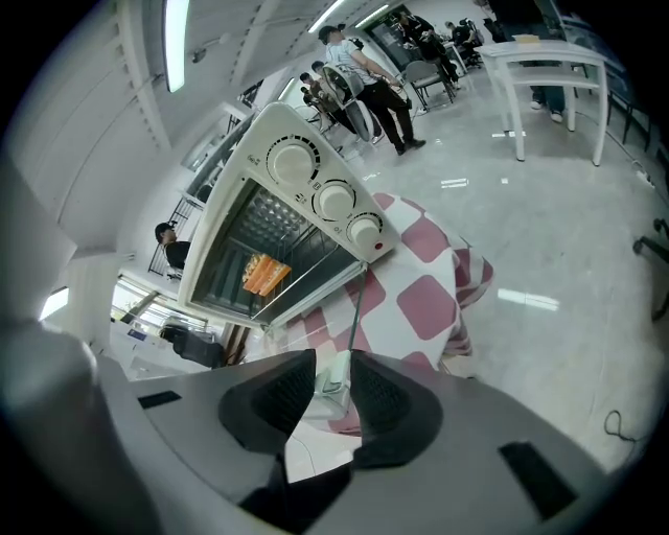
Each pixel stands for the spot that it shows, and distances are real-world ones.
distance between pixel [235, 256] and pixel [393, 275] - 0.453 m
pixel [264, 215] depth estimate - 0.422 m
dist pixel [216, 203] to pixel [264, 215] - 0.287 m
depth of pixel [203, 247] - 0.186 m
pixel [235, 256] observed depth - 0.444 m
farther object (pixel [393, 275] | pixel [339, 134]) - pixel [339, 134]
